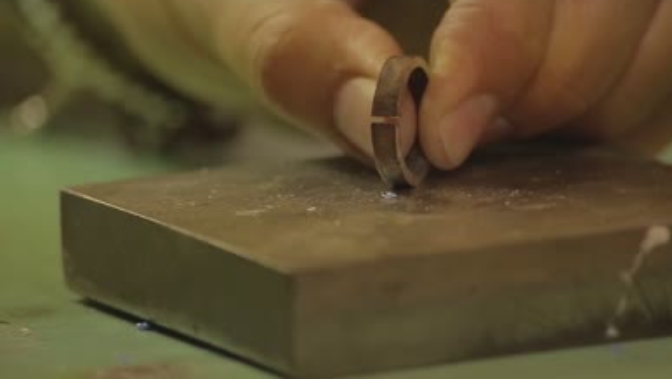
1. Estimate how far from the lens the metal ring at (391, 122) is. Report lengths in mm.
Roughly 456mm from the viewpoint.
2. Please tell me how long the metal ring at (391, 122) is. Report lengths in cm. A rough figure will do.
Best guess, 2cm.
